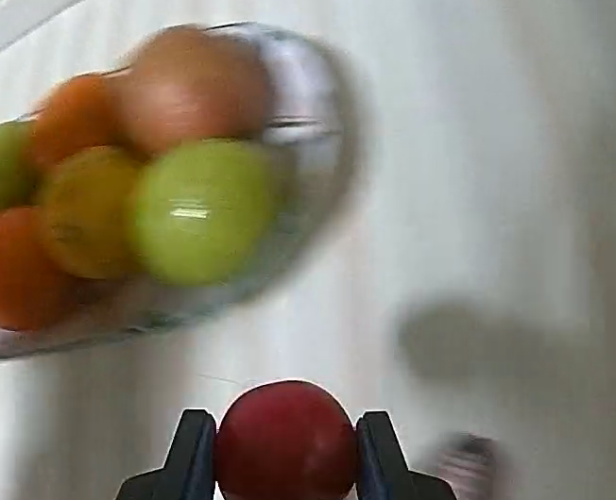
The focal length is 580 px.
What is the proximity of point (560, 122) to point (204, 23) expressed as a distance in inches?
8.69

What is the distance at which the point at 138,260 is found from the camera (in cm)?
23.6

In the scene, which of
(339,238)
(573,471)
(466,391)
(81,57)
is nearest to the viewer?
(573,471)

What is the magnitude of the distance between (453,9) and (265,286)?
0.534ft

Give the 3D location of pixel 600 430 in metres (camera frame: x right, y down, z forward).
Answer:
(0.100, 0.060, 0.174)

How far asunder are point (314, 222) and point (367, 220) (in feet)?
0.079

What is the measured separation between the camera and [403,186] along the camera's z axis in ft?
0.788

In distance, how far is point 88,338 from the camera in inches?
10.31

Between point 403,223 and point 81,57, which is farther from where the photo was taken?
point 81,57

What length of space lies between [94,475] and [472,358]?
0.178 meters

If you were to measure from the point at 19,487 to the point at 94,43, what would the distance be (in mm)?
299

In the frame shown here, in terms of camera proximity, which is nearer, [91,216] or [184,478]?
[184,478]

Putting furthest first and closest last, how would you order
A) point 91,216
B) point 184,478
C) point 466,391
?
point 91,216
point 466,391
point 184,478

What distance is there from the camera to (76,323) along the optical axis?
266 mm

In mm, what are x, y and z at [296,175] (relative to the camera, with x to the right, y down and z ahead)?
(-5, -31, 245)

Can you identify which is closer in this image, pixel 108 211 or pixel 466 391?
pixel 466 391

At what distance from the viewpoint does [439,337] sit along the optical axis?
0.691ft

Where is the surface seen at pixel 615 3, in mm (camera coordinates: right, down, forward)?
(146, -118, 231)

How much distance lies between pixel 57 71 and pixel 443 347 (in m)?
0.340

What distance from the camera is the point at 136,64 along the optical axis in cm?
23.5

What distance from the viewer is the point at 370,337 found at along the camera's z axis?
0.221 meters

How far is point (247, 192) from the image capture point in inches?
7.86

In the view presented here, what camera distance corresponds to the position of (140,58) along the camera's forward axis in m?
0.234
